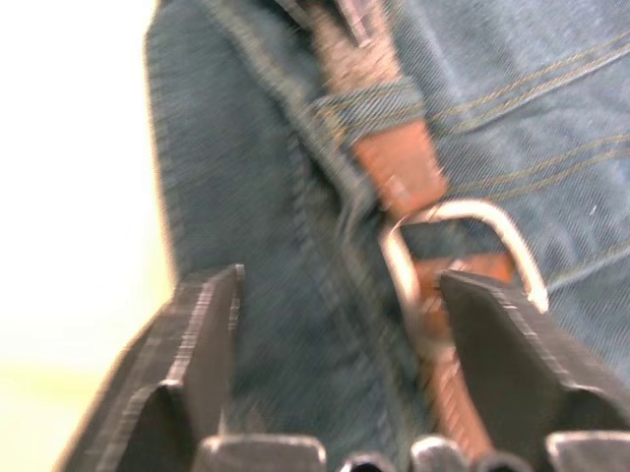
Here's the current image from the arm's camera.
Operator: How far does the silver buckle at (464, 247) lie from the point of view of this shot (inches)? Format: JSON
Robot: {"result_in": 4.8}
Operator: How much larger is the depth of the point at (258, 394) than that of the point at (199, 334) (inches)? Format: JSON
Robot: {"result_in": 1.2}
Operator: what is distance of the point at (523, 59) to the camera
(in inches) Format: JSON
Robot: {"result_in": 6.3}
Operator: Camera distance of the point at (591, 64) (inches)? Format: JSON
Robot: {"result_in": 6.8}
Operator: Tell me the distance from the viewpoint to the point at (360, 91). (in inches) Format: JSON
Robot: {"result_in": 4.7}
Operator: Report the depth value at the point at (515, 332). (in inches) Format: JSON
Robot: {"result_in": 2.7}
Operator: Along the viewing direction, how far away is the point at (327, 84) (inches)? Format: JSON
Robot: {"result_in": 4.8}
